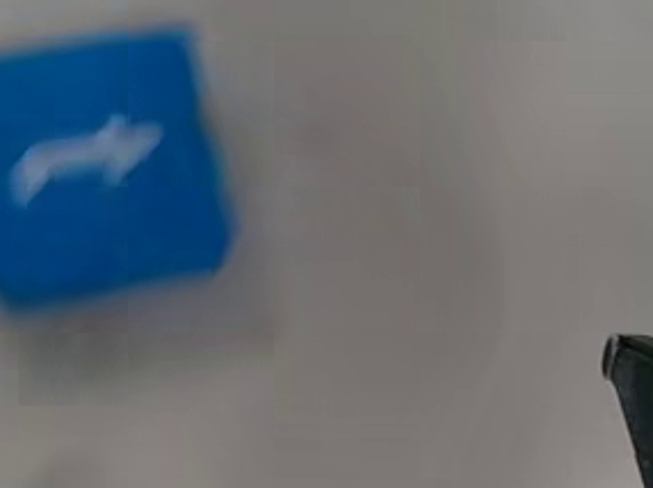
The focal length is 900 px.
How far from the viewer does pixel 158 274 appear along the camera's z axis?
0.360 feet

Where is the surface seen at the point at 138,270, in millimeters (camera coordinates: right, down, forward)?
(-23, 3, 109)

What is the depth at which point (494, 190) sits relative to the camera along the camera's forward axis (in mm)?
136

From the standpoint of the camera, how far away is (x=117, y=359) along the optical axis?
0.116 m

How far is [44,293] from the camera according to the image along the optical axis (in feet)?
0.351

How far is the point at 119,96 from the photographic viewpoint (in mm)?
113

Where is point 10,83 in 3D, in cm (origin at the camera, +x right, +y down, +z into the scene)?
(-3.9, -2.0, 11.1)

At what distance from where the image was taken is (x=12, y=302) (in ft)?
0.349

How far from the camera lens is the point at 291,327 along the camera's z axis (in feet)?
0.396

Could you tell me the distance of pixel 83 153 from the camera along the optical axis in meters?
0.110

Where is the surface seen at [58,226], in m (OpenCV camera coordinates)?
(-0.033, -0.002, 0.108)

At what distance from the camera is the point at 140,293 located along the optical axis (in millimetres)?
120
